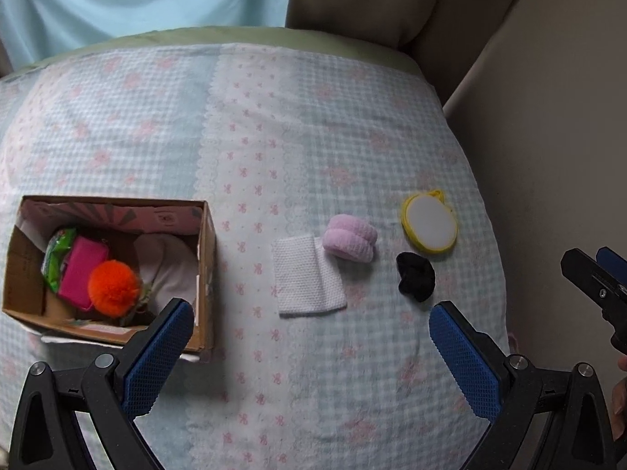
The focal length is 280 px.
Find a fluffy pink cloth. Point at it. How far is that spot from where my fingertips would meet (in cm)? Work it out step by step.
Where the fingertips would meet: at (313, 296), depth ~ 13.1 cm
Fluffy pink cloth: at (349, 238), depth ~ 36.7 cm
Forward = object depth - fingertip depth = 36.7 - 13.1 = 23.6 cm
Right of the fingertips ~ 4.7 cm
Down from the fingertips ~ -1.6 cm
Straight-line distance = sqrt(forward**2 + right**2 + down**2) = sqrt(23.6**2 + 4.7**2 + (-1.6)**2) = 24.1 cm
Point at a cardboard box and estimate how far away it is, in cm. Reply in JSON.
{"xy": [116, 221], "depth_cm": 31.5}
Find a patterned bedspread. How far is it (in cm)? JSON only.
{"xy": [339, 415], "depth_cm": 31.2}
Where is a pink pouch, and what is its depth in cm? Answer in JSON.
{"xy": [88, 254], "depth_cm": 28.8}
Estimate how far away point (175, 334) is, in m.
0.091
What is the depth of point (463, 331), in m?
0.083
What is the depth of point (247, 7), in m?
0.701
